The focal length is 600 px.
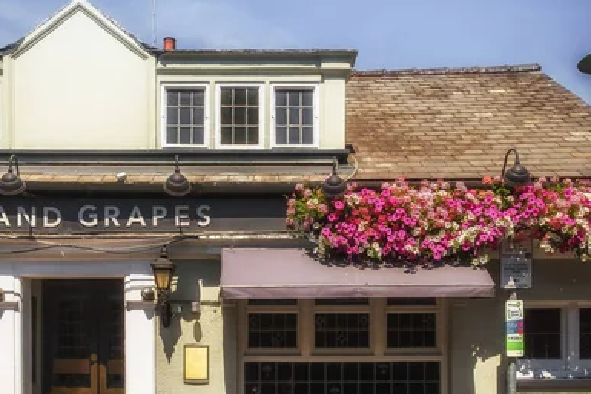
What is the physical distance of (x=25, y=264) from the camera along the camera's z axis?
295 inches

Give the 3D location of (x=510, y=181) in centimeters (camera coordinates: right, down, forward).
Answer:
(257, -18, 743)

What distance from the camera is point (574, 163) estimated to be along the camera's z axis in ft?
27.7

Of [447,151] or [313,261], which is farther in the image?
[447,151]

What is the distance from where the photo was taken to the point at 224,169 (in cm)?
817

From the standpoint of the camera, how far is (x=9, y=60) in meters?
8.08

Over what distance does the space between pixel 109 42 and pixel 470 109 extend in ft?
19.1

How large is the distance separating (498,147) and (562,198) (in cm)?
166

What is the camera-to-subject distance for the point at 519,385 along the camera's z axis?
778cm

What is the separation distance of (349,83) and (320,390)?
5.88 metres

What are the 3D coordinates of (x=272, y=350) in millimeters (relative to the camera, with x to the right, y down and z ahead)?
(-308, 2037, 7881)

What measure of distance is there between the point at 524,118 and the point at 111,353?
723 cm

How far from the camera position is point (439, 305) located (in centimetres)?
803

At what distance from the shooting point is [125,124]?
26.7 feet

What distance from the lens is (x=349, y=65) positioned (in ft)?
27.9

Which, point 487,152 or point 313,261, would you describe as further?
point 487,152

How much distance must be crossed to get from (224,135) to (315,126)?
4.15 feet

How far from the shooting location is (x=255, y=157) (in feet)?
27.1

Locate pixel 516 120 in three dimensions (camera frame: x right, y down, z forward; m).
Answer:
(3.46, -1.20, 9.78)

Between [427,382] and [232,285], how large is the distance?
3.05 m
